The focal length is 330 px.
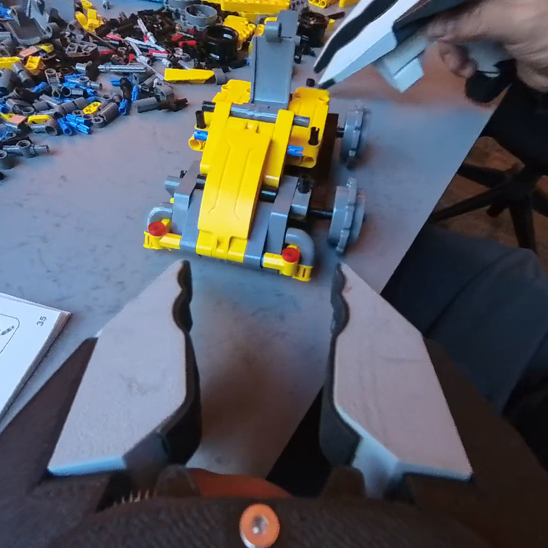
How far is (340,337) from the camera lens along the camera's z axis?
0.093 meters

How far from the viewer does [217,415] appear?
13.3 cm

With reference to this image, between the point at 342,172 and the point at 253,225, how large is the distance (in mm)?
109

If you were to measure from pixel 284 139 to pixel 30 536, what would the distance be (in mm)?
163

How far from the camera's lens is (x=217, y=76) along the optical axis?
28.0 cm

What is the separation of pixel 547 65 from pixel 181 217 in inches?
11.34

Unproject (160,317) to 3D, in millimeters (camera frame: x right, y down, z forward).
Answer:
(-34, 13, 97)

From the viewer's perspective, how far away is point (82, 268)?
0.542 feet

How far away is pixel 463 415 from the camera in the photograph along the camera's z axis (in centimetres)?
7.0

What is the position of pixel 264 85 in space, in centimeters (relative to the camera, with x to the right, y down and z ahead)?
(-0.6, -10.4, 19.2)

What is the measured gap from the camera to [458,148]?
10.91 inches

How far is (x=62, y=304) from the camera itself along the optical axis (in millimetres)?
152

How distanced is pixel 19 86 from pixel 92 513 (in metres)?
0.303

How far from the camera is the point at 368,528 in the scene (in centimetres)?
4.8

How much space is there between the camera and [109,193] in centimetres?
19.8

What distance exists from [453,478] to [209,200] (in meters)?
0.134

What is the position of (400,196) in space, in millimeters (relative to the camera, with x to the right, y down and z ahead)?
(85, -51, 232)
